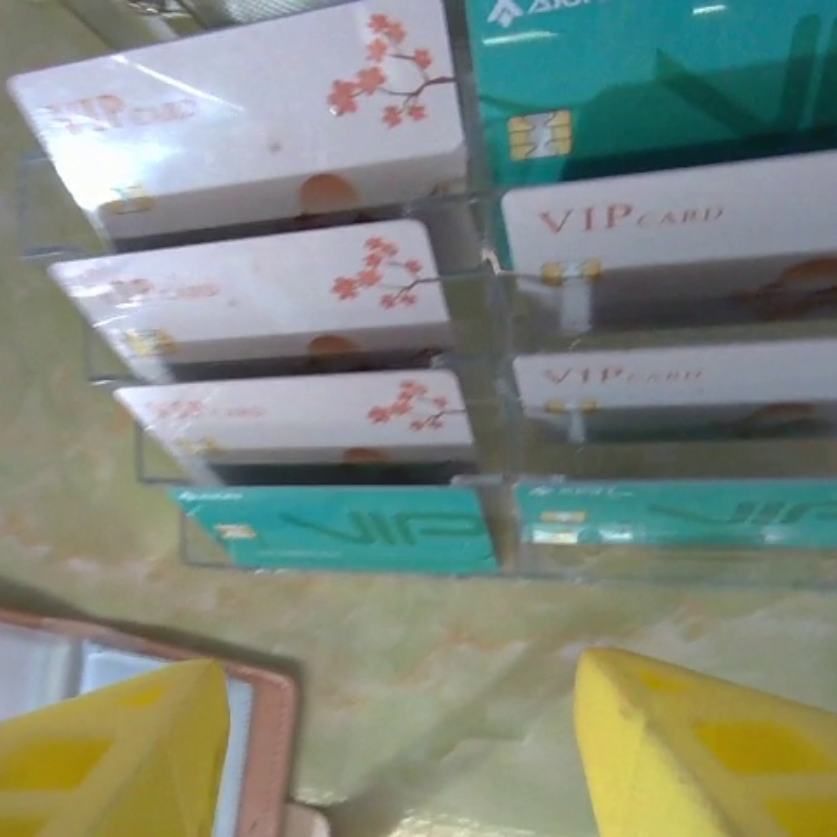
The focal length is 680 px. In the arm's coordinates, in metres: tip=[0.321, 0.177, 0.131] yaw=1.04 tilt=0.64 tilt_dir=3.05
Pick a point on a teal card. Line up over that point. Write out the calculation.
Teal card: at (340, 530)
Spot straight below the gripper: (515, 588)
Error right in the picture ≈ -0.044 m
Error up in the picture ≈ 0.019 m
Picture right, in the arm's axes = (cos(yaw), sin(yaw)) = (cos(1.04), sin(1.04)) = (0.506, 0.862)
Picture up, in the arm's axes = (-sin(yaw), cos(yaw)) = (-0.862, 0.506)
Move = error right · picture right + error up · picture up = -0.044 · (0.506, 0.862) + 0.019 · (-0.862, 0.506) = (-0.039, -0.028) m
Target = tip + move = (0.321, 0.177) + (-0.039, -0.028) = (0.282, 0.149) m
Length of the move = √((-0.039)² + (-0.028)²) = 0.048 m
Lined up before the move (within 0.02 m)? 0.048 ≥ 0.02, so no
